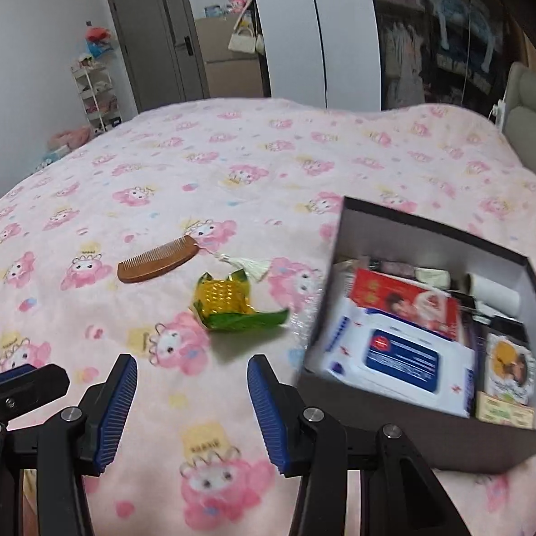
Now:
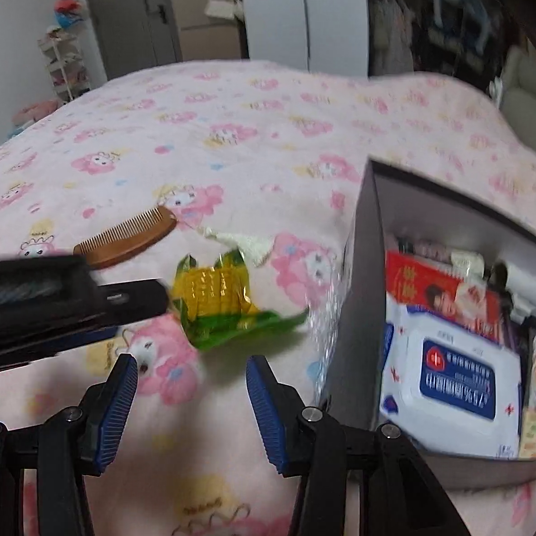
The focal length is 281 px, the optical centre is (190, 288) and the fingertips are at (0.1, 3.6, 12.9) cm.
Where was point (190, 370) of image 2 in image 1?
[203, 351]
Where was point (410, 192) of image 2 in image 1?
[378, 222]
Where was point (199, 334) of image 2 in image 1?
[210, 326]
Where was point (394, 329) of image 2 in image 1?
[348, 322]
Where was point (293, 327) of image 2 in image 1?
[279, 323]
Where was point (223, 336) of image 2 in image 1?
[227, 327]
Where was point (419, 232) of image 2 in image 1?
[391, 253]
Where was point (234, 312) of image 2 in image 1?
[236, 312]
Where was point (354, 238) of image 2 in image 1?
[330, 260]
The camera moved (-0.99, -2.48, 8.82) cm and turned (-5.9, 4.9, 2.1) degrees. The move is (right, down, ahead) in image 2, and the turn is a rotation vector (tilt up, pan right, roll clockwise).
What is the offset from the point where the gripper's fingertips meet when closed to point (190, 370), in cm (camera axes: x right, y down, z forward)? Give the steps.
In image 1: (203, 351)
Lens distortion: small
Without the rotation = (203, 351) rotated by (5.9, -4.9, -2.1) degrees = (181, 321)
Parallax in y = 321 - 370 = -49 px
Pixels from centre = 321 - 288 = 33 px
Depth = (focal length * move down - pixels from centre * move ahead) / parallax = (281 * (-2.48) - 33 * 8.82) / (-49) = (-696.88 - 291.06) / (-49) = -987.94 / (-49) = 20.2 cm
Right of the camera ≈ 0.0 cm
Down from the camera ≈ 6.1 cm
Offset = (right, down, depth) - fingertips = (0.0, 6.1, 20.2) - (0.1, 3.6, 12.9) = (-0.1, 2.5, 7.3) cm
Would closing now pinch that exact spot? no
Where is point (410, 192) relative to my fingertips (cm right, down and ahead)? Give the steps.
In image 1: (378, 222)
Lens distortion: too large to triangulate
Depth ≈ 18.8 cm
Right of the camera ≈ 20.3 cm
Down from the camera ≈ -8.8 cm
Offset = (right, down, depth) - fingertips = (20.3, -8.8, 18.8) - (0.1, 3.6, 12.9) = (20.2, -12.4, 5.9) cm
Would closing now pinch that exact spot? no
